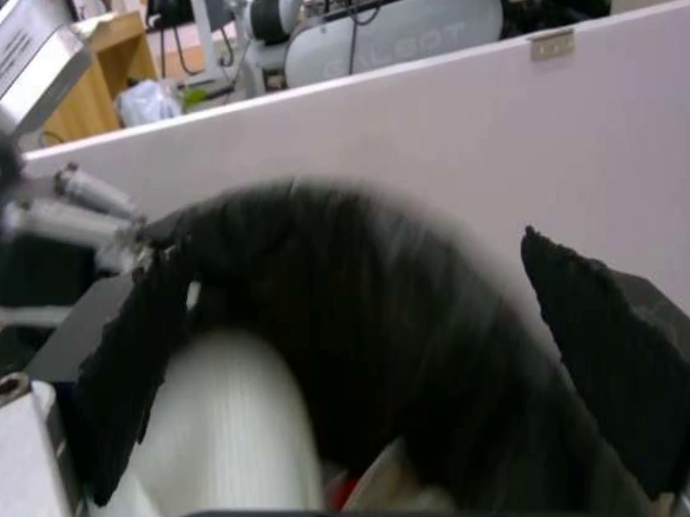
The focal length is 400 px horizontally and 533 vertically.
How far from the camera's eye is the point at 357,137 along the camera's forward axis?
0.448 meters

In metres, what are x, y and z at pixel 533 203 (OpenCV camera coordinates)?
(0.227, -0.050, 0.493)

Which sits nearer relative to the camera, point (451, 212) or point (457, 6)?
point (451, 212)

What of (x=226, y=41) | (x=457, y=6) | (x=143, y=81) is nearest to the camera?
(x=457, y=6)

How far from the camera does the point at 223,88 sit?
229.2cm

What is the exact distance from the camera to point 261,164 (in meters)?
0.452

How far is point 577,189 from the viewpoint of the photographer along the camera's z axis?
0.490m

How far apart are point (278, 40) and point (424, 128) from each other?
1675 mm

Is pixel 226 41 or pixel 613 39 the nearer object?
pixel 613 39

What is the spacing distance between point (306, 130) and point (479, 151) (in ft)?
0.648

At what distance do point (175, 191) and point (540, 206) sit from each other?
0.435m

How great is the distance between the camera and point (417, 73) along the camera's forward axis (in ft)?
1.395

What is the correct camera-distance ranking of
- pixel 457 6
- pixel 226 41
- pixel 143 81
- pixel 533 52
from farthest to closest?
pixel 226 41 > pixel 143 81 > pixel 457 6 > pixel 533 52

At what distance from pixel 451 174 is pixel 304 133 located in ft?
0.572

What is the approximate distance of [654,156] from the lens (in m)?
0.479

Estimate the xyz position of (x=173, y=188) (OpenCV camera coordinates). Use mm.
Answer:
(-198, -61, 456)

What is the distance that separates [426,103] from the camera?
438 mm

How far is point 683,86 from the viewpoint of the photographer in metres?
0.449

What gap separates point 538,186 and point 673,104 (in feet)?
0.494

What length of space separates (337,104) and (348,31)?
20.21 inches

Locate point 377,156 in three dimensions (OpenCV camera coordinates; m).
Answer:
(0.037, -0.088, 0.458)

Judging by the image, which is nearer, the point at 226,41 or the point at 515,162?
the point at 515,162

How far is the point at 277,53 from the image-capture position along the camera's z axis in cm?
192.6
